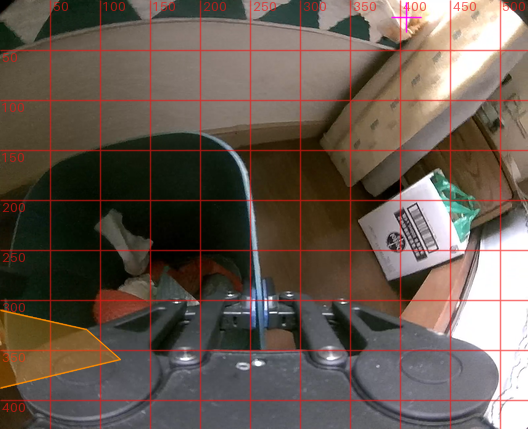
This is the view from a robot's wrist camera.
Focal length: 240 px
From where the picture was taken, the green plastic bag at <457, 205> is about 44 cm away.
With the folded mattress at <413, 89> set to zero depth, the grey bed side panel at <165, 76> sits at -11 cm.
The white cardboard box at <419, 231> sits 51 cm from the camera.
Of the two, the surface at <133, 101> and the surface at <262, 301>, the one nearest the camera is the surface at <262, 301>.
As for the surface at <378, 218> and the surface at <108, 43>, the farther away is the surface at <378, 218>.
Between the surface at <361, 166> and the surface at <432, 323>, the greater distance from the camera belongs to the surface at <361, 166>.
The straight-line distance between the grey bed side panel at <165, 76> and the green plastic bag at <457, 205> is 66 cm.
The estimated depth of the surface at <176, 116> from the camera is 40 cm.
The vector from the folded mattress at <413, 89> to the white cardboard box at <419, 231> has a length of 34 cm.
